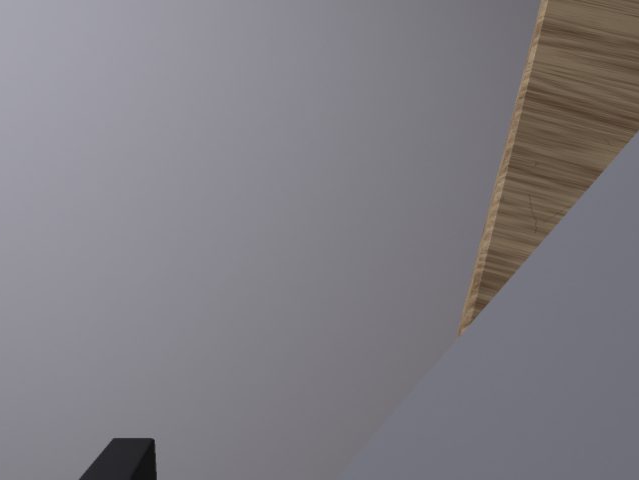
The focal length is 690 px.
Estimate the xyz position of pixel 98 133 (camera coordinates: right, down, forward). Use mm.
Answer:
(-422, -203, 1337)

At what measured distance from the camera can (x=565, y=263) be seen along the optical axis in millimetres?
220

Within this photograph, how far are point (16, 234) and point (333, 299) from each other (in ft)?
1.783

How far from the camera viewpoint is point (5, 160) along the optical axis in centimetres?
128.5

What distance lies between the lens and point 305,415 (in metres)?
0.976

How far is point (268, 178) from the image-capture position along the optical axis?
1272mm

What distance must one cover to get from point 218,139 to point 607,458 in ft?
3.979

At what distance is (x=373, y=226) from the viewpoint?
1.203 m

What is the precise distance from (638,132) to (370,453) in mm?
168

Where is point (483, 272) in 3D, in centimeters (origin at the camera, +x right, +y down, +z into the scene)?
(5.2, 1.0, 21.9)

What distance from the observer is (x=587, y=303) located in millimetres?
210

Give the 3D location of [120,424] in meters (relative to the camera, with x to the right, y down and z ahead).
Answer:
(-0.274, 0.254, 0.964)

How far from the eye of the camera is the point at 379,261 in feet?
3.788

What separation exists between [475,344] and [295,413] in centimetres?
81.1

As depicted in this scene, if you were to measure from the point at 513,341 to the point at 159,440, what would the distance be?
2.734 feet

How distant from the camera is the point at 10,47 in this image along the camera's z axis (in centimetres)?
150.1

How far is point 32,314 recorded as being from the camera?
1.075 metres

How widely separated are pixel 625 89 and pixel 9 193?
3.819 ft
